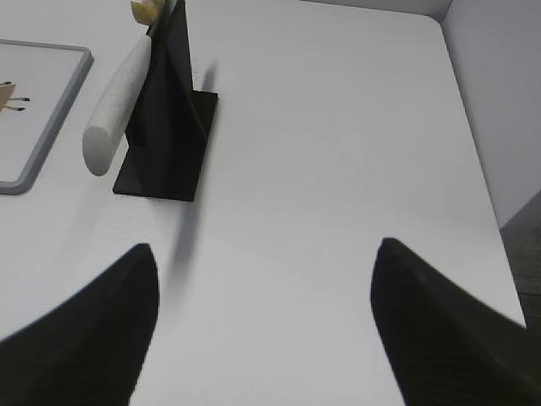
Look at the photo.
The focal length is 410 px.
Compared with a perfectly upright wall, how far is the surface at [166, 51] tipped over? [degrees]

approximately 10 deg

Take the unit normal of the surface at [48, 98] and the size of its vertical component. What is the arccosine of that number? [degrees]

approximately 1 deg

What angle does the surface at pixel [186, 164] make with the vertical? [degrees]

approximately 87 deg

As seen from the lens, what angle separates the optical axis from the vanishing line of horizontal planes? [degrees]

approximately 56 deg

